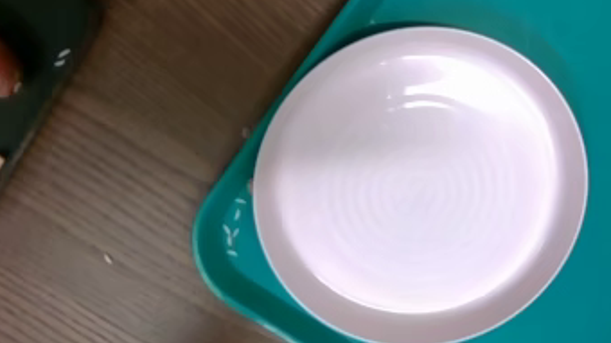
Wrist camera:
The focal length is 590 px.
Tell me how far into the scene pixel [340, 22] sits, measured from the camera. (in cm) Leave out the unit.
Answer:
30.5
depth from camera for pixel [275, 43]
(in cm) Leave out the unit.
Answer:
32.0
How far do you reckon pixel [381, 297] is from pixel [601, 157], in cm? Leave out the unit.
Answer:
15.7
Give me the depth of pixel [381, 297]. (in cm) Leave out the unit.
Answer:
35.2
Tell me how far it is between pixel [592, 184] and pixel [340, 22]. (in cm) Leave out the unit.
Answer:
17.6
